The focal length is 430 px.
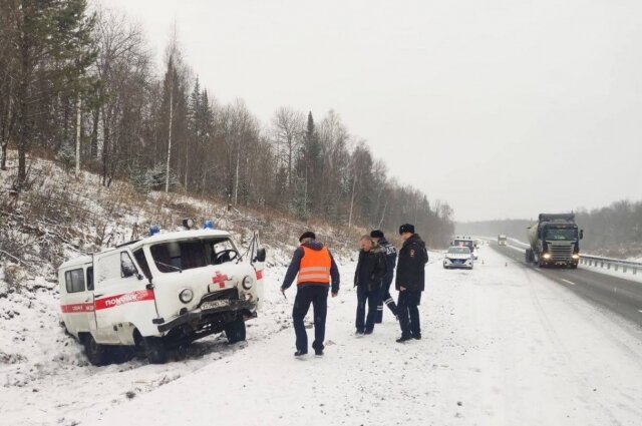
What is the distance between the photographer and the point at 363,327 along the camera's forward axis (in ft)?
27.6

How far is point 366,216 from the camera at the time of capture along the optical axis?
75625mm

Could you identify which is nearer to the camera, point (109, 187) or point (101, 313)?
point (101, 313)

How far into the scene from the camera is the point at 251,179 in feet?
167

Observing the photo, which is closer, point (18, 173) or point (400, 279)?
point (400, 279)

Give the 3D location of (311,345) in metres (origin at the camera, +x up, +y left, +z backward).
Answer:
(-2.39, 0.17, -7.68)

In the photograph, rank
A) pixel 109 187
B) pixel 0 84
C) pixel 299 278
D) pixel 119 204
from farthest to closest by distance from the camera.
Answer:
pixel 109 187 → pixel 119 204 → pixel 0 84 → pixel 299 278

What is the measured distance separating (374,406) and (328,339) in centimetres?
329

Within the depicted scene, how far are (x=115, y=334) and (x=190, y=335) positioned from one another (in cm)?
134

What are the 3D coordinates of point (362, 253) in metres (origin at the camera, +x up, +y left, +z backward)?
(-0.78, -0.81, -8.30)

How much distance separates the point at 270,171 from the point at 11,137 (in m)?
42.6

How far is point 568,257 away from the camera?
2834cm

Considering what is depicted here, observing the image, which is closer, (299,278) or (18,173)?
(299,278)

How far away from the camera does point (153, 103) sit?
31031 millimetres

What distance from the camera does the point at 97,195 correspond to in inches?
679

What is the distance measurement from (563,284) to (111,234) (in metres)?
18.6

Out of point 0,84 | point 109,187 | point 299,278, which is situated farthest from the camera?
point 109,187

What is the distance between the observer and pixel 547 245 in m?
28.5

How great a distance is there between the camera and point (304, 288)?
6.78m

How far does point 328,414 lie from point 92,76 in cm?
1914

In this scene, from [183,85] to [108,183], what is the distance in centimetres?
1864

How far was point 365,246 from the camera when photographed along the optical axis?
821 centimetres

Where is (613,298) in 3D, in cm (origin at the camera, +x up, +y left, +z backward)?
(-297, -1019, -1484)
